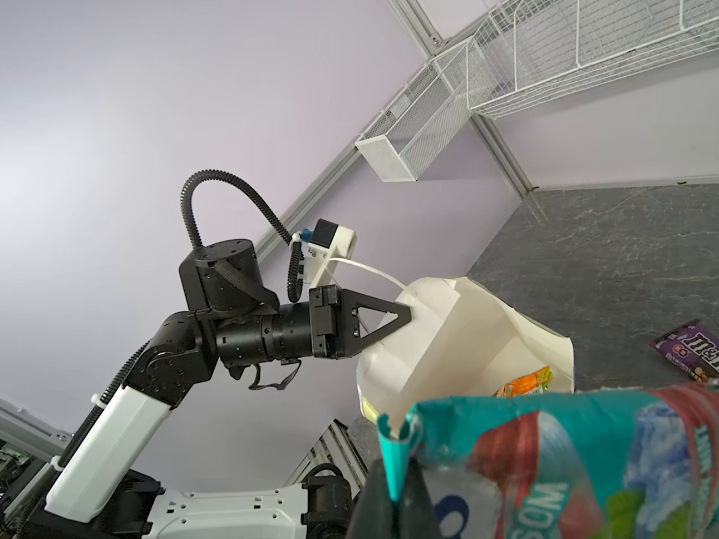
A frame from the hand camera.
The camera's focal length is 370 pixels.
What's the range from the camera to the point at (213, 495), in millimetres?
About 507 mm from the camera.
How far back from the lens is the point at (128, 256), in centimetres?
Maybe 69.3 cm.
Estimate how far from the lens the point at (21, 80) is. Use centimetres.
It's 61.4 cm away.
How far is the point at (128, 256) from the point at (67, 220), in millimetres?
98 mm or so.
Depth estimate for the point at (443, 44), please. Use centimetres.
Maybe 78.6 cm.
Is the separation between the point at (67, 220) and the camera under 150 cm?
yep
